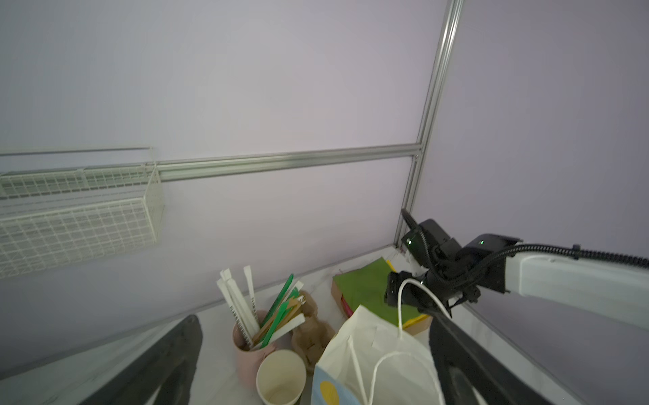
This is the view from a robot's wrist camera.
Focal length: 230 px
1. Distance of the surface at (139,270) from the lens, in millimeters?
Roughly 551 mm.
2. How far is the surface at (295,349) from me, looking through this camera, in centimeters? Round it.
Roughly 51 cm.
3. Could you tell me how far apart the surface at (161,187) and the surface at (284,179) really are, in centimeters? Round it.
Roughly 28 cm.
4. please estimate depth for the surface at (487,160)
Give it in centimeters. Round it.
Roughly 65 cm.
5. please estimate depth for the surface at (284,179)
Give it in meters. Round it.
Roughly 0.63 m.
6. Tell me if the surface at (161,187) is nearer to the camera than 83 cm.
Yes.
